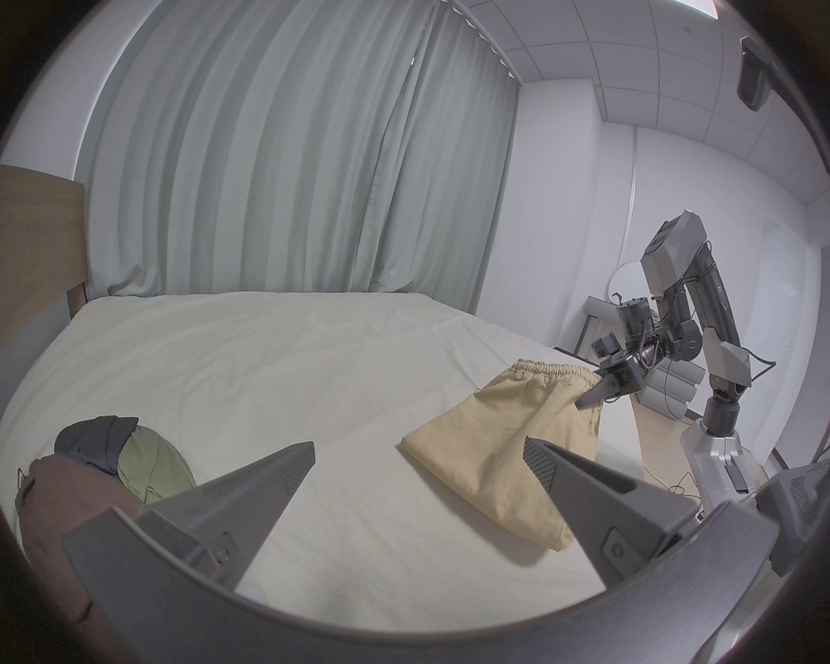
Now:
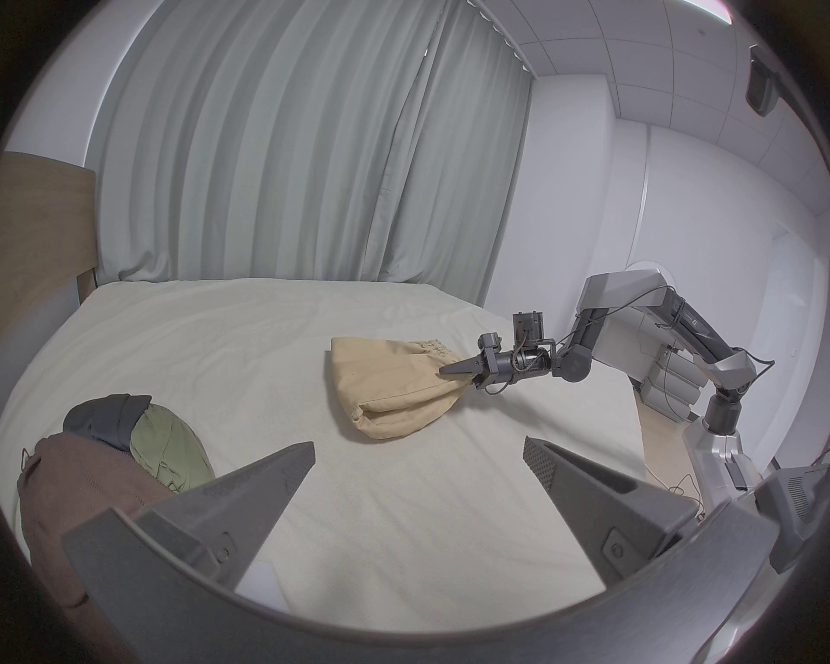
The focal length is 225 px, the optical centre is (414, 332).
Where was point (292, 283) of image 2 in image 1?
[282, 296]
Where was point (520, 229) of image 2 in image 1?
[510, 235]
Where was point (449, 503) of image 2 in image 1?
[441, 523]
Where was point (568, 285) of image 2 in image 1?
[560, 289]
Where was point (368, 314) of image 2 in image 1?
[358, 327]
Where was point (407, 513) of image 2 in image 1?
[397, 535]
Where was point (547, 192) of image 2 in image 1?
[536, 197]
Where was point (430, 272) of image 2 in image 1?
[421, 281]
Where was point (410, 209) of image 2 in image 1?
[399, 218]
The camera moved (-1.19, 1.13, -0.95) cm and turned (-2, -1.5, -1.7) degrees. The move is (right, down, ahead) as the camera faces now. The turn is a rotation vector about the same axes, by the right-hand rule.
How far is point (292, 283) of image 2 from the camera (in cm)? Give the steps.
In image 1: (282, 296)
Lens distortion: too large to triangulate
Depth by eye: about 96.8 cm
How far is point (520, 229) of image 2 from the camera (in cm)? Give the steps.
In image 1: (510, 235)
Lens distortion: too large to triangulate
Depth by eye: about 189.1 cm
